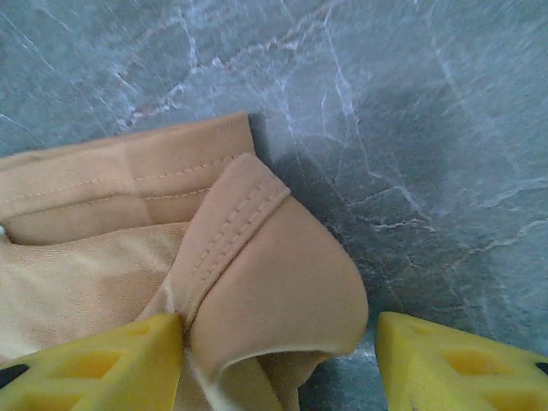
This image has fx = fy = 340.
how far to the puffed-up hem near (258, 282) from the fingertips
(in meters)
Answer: Around 0.022 meters
